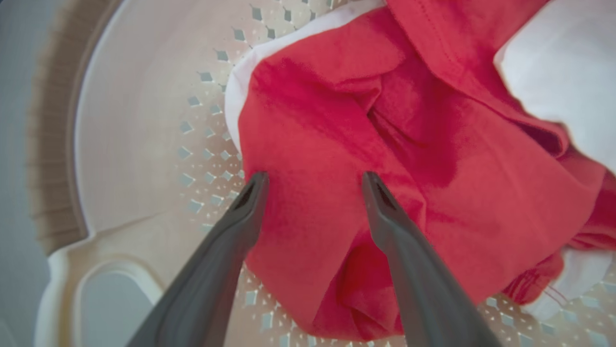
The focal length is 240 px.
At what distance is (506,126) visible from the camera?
0.099 m

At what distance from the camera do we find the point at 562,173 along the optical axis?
0.299ft

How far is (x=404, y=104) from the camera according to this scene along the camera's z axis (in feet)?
0.387

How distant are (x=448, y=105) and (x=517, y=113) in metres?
0.031

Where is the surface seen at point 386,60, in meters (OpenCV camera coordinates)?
(0.038, -0.052, 0.112)

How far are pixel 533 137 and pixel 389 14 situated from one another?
89 mm

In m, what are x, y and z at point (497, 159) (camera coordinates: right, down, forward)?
(0.081, -0.003, 0.098)

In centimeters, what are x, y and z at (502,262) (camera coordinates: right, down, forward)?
(8.4, 4.1, 9.8)

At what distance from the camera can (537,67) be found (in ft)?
0.321

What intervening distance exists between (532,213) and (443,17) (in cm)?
9.2

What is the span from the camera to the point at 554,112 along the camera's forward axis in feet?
0.327

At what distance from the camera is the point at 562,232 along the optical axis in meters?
0.091

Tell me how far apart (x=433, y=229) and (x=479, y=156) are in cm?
3.8

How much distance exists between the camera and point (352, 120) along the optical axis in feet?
0.362

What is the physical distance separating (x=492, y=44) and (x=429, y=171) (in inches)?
2.47

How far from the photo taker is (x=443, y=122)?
0.359ft

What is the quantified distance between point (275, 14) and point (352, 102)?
0.054 metres

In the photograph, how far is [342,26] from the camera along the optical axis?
10.9cm
